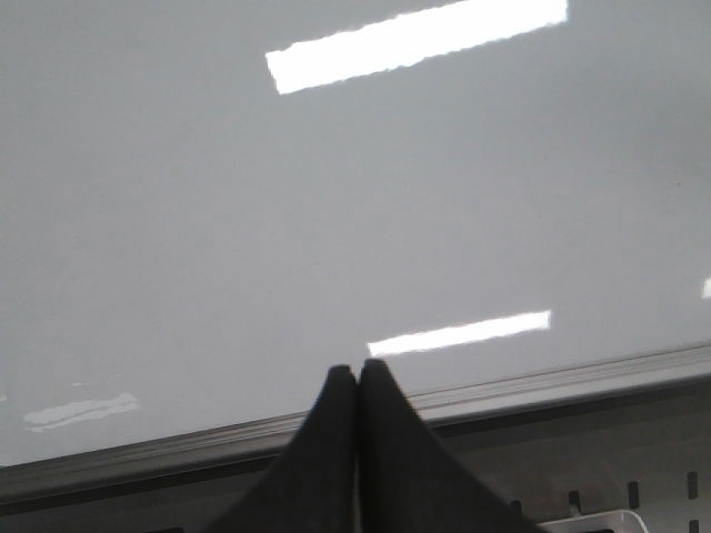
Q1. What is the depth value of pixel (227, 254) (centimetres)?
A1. 34.8

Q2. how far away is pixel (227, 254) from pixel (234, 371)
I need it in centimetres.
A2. 7.3

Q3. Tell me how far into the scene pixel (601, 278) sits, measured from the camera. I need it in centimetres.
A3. 31.6

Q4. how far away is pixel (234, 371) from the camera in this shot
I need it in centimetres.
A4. 33.2

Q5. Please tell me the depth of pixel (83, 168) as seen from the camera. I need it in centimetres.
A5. 37.4

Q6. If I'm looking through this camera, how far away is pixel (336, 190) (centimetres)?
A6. 34.7

